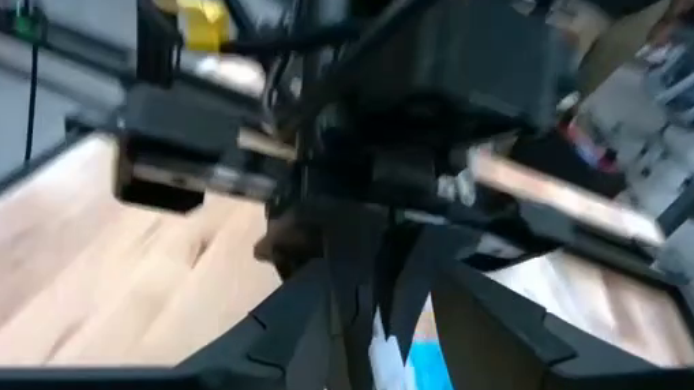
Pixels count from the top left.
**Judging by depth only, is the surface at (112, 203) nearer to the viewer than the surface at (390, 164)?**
No.

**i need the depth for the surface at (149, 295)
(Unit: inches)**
14.1

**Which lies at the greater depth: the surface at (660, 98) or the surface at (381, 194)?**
surface at (660, 98)

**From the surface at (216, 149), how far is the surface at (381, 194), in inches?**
2.4

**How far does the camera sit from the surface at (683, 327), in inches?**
20.9

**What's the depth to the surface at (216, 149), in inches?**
5.0

